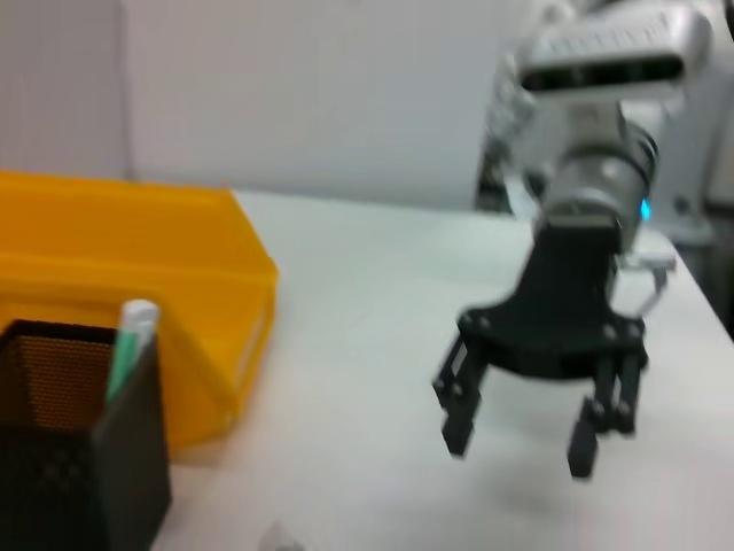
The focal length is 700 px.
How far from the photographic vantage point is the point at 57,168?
661mm

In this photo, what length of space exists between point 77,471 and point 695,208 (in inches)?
84.04

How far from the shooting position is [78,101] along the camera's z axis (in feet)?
2.23

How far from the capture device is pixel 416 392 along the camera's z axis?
481 mm

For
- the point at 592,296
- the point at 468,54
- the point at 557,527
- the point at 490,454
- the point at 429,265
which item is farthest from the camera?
the point at 468,54

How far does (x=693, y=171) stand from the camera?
203.7cm

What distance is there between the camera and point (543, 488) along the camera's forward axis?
40.6 cm

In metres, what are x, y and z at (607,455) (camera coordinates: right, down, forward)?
(0.153, 0.109, 0.435)

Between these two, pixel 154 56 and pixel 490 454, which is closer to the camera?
pixel 490 454

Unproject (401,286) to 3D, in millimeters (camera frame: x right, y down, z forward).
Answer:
(38, 7, 614)

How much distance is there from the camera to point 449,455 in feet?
1.40

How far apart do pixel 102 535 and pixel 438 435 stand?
21.4 centimetres

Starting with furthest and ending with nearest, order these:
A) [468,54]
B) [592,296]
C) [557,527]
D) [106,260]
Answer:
1. [468,54]
2. [106,260]
3. [557,527]
4. [592,296]

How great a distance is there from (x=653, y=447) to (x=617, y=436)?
0.02 metres

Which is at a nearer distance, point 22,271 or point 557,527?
point 557,527

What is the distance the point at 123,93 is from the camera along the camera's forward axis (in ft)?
2.55

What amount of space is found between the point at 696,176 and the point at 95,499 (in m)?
2.10

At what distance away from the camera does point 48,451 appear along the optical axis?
27.6cm

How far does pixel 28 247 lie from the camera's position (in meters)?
0.49

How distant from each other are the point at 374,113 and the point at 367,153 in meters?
0.05

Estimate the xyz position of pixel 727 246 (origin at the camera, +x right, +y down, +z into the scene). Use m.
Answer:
(1.372, -0.119, 2.629)

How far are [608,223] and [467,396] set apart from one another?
116 millimetres

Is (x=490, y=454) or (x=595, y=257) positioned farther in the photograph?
(x=490, y=454)
